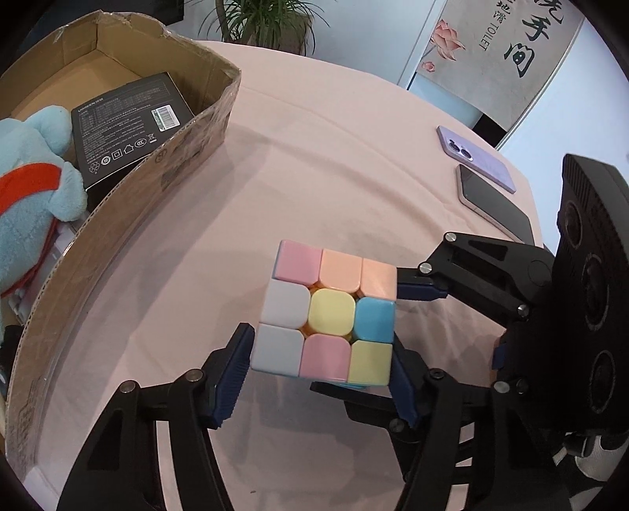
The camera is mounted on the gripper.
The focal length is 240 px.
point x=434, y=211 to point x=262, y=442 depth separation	10.1 cm
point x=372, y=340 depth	9.1 cm
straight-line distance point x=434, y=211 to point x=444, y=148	12.9 cm
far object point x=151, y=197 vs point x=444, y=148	Point x=444, y=148
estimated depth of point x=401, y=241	18.9 cm
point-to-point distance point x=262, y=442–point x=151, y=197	17.3 cm
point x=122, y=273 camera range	13.5 cm
